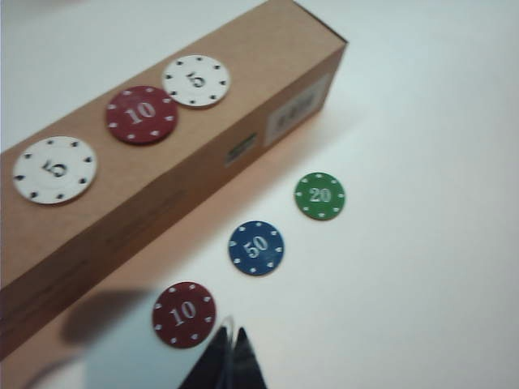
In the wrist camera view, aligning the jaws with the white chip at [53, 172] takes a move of 4 inches to the left and 0 inches up.
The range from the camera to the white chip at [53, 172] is 7 inches.
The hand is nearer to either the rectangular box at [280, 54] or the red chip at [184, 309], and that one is the red chip.
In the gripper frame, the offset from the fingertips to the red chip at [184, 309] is 2 inches to the left, 4 inches down and 4 inches forward.
